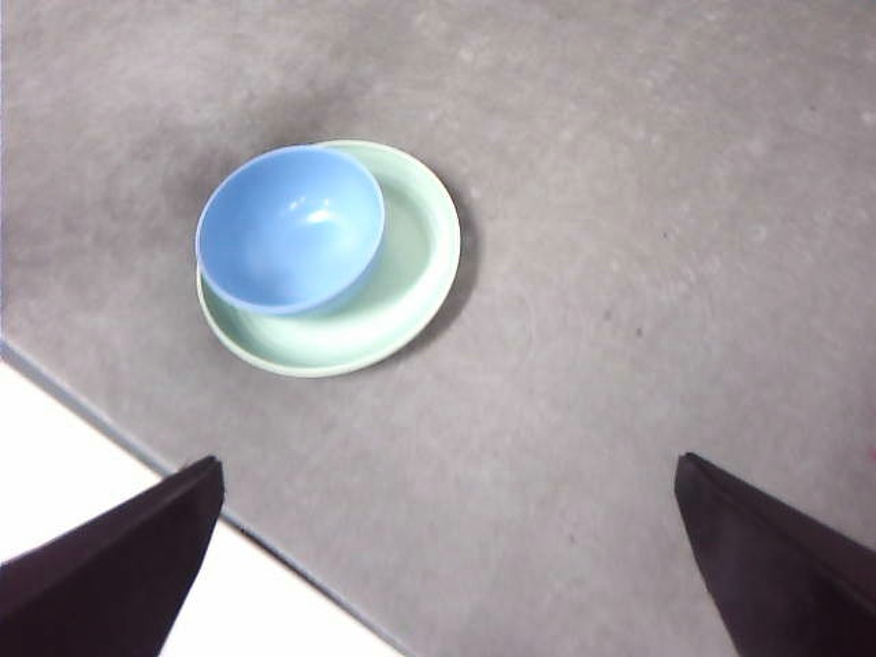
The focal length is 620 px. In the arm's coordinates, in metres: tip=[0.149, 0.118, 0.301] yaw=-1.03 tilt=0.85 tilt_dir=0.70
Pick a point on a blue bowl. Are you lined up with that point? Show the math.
Blue bowl: pixel (290, 226)
Going straight down, the gripper lands at: (528, 584)
Error right in the picture ≈ -0.172 m
Error up in the picture ≈ 0.258 m
Picture right, in the arm's axes = (cos(yaw), sin(yaw)) = (cos(-1.03), sin(-1.03)) = (0.515, -0.857)
Picture up, in the arm's axes = (-sin(yaw), cos(yaw)) = (0.857, 0.515)
Move = error right × picture right + error up × picture up = -0.172 × (0.515, -0.857) + 0.258 × (0.857, 0.515) = (0.133, 0.280) m
Target = tip + move = (0.149, 0.118) + (0.133, 0.280) = (0.282, 0.398) m
Length of the move = √(0.133² + 0.280²) = 0.310 m
Lined up (within 0.02 m)? 0.310 ≥ 0.02, so no
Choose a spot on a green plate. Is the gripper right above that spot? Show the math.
Green plate: pixel (338, 338)
Going straight down, the gripper lands at: (528, 584)
Error right in the picture ≈ -0.127 m
Error up in the picture ≈ 0.163 m
Picture right, in the arm's axes = (cos(yaw), sin(yaw)) = (cos(-1.03), sin(-1.03)) = (0.515, -0.857)
Picture up, in the arm's axes = (-sin(yaw), cos(yaw)) = (0.857, 0.515)
Move = error right × picture right + error up × picture up = -0.127 × (0.515, -0.857) + 0.163 × (0.857, 0.515) = (0.074, 0.193) m
Target = tip + move = (0.149, 0.118) + (0.074, 0.193) = (0.223, 0.311) m
Length of the move = √(0.074² + 0.193²) = 0.207 m
Lined up (within 0.02 m)? 0.207 ≥ 0.02, so no
